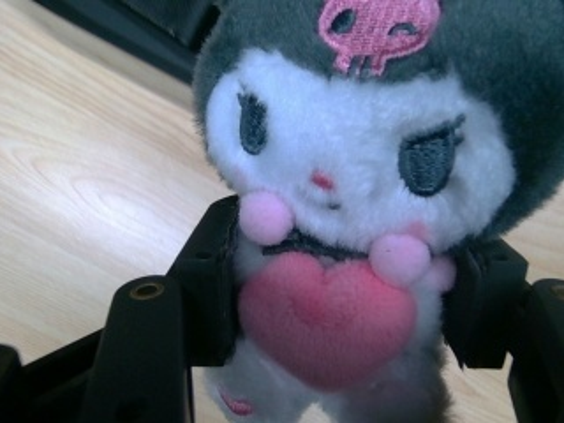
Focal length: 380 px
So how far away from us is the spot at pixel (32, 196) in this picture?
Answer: 27.3 cm
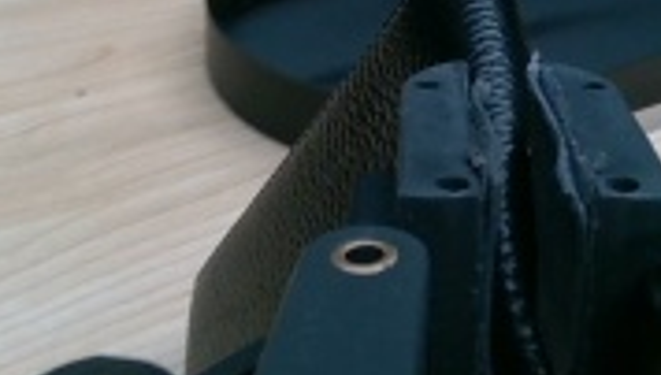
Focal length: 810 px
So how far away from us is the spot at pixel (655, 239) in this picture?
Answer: 7.5 cm
